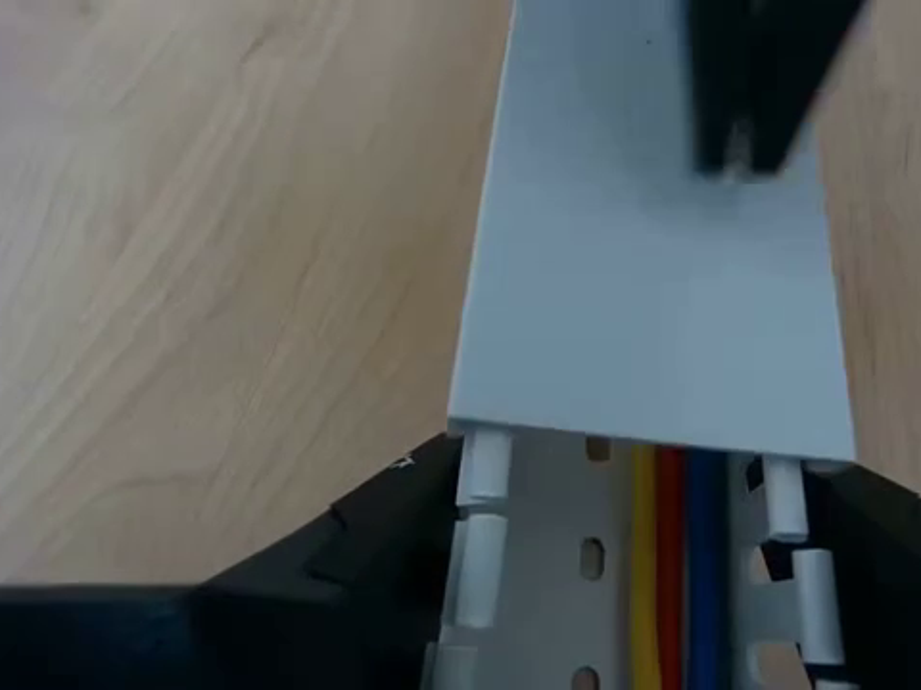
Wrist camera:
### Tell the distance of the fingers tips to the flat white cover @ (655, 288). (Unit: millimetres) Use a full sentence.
From the end effector fingertips to the flat white cover @ (655, 288) it is 39 mm.

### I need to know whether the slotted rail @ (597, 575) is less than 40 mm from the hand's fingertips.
yes

